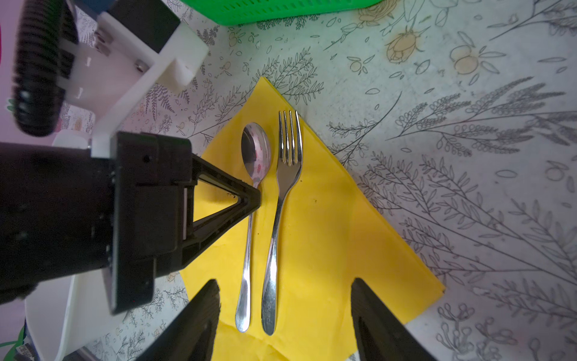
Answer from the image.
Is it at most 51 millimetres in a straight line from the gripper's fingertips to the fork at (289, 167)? No
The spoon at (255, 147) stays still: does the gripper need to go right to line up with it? No
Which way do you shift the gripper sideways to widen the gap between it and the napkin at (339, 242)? Left
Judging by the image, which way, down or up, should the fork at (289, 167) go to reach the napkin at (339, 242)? Down
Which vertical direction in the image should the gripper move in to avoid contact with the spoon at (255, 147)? Down
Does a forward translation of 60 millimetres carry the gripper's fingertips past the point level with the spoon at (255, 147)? No
